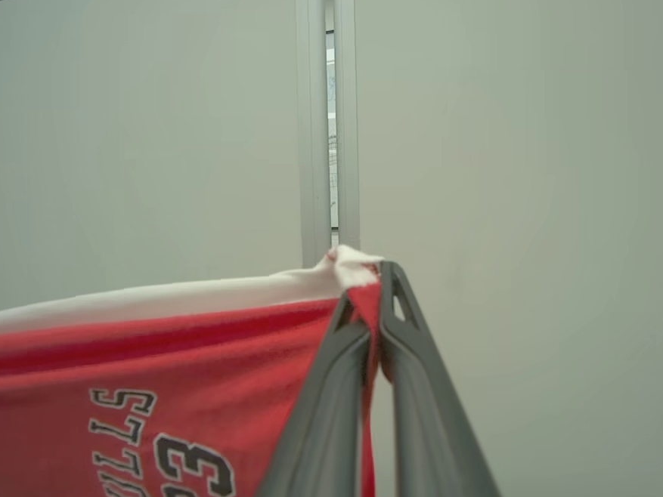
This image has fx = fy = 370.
[request] Pick the farther one: the spot at pixel (614, 197) or the spot at pixel (323, 26).
[reply] spot at pixel (323, 26)
[request] Between the spot at pixel (646, 199) and the spot at pixel (326, 45), what's closest to the camera?
[reply] spot at pixel (646, 199)
[request] From the camera's point of view, which is nearer: the spot at pixel (590, 54) or the spot at pixel (360, 31)?
[reply] spot at pixel (590, 54)
[request] What is the Euclidean distance between the spot at pixel (360, 31) and the spot at pixel (323, 26)? I need it in mm.
[reply] 49
[request] how far the spot at pixel (326, 45) from the spot at pixel (614, 197)
I need it in mm.
[reply] 381
